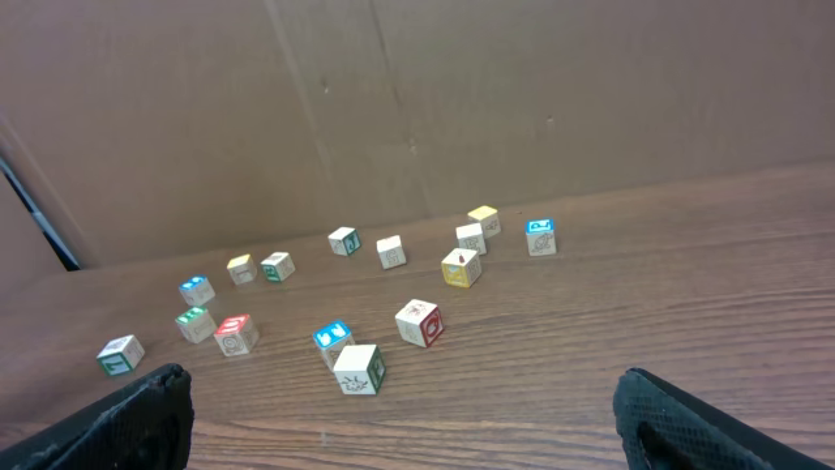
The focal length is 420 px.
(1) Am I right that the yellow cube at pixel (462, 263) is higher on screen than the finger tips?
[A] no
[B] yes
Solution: B
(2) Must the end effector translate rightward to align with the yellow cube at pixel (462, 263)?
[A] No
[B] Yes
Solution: B
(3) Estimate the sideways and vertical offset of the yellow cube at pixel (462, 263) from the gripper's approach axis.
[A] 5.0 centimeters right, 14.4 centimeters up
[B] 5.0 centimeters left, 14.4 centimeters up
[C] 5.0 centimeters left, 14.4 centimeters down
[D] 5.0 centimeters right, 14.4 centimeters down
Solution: D
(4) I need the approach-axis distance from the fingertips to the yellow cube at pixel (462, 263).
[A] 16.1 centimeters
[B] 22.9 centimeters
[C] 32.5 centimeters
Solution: C
